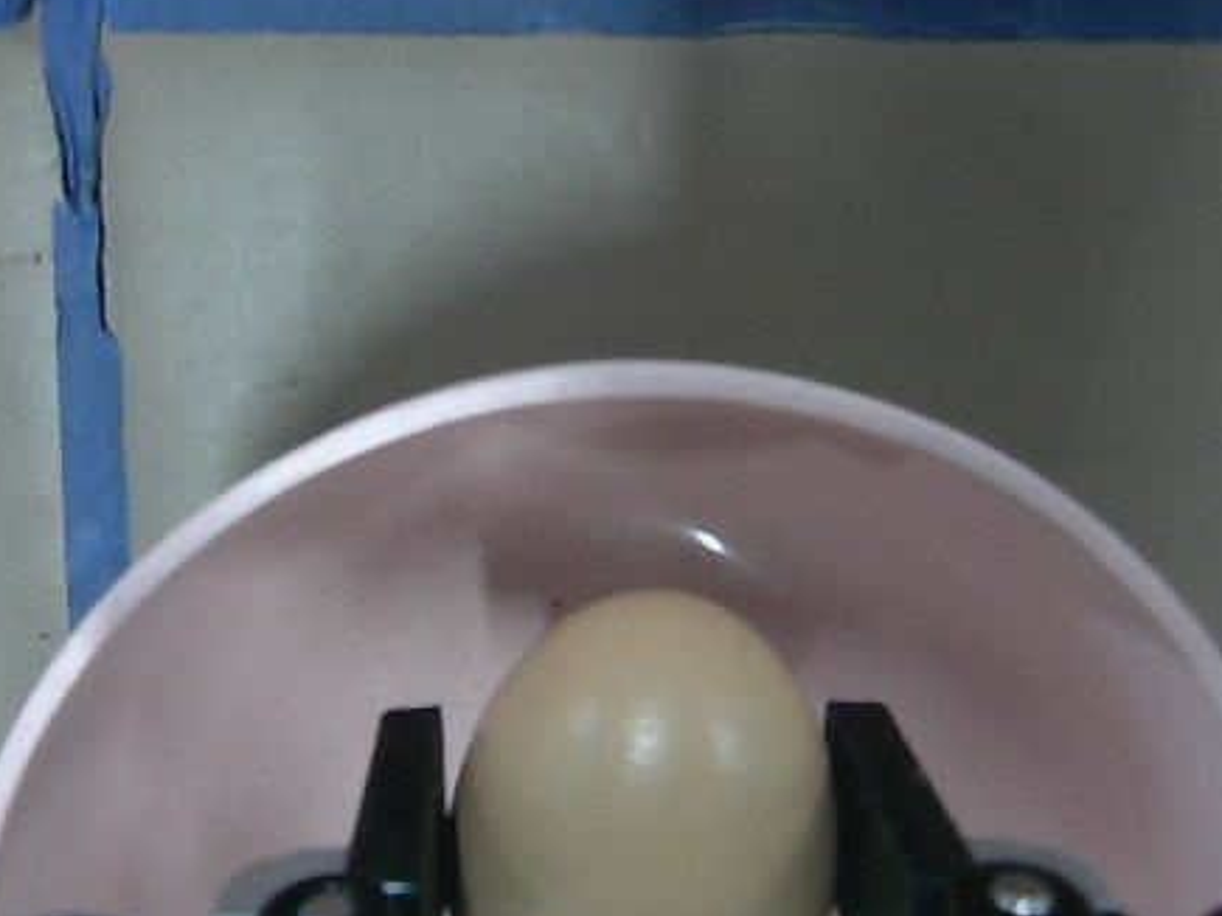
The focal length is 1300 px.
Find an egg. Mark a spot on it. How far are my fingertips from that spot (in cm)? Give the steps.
Where the fingertips would meet: at (631, 786), depth ≈ 16.0 cm
Egg: at (644, 807), depth ≈ 13.5 cm
Ahead = object depth - fingertip depth = 13.5 - 16.0 = -2.5 cm
Right of the fingertips ≈ -0.1 cm
Down from the fingertips ≈ -0.7 cm
Total distance = √(ahead² + right² + down²) = √((-2.5)² + (-0.1)² + (-0.7)²) = 2.6 cm
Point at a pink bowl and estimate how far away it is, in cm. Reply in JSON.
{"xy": [394, 560], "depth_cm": 19.2}
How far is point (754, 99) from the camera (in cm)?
19.5
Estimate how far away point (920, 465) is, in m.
0.146
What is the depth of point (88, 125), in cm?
19.4
